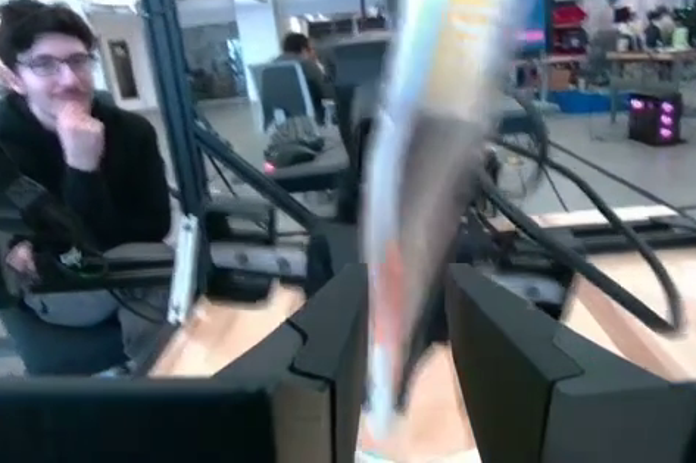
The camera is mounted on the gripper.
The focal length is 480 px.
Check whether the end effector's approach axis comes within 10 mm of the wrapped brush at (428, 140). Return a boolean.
False
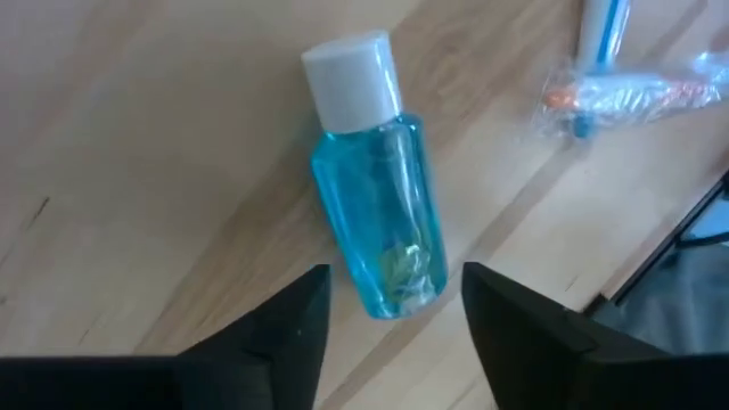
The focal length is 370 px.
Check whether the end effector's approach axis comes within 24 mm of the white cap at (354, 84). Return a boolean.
False
